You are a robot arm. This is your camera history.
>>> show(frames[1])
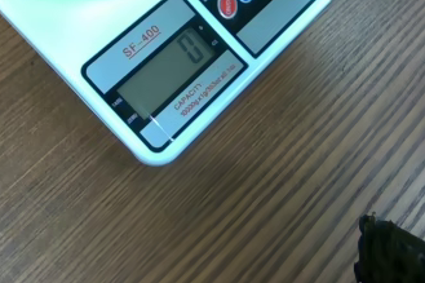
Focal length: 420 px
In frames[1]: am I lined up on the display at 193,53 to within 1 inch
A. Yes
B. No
A. Yes
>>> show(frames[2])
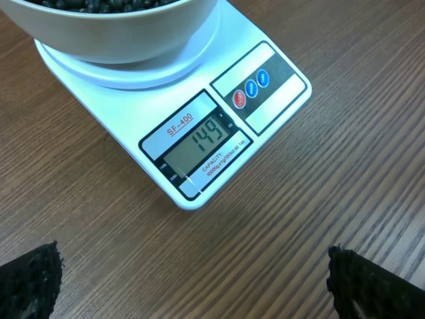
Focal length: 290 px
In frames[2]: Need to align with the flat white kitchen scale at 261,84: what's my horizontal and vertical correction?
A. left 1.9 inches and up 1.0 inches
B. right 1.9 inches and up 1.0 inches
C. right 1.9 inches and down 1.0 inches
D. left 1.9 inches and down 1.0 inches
B. right 1.9 inches and up 1.0 inches
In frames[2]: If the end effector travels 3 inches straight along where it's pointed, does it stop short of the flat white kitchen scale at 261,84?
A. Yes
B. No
A. Yes
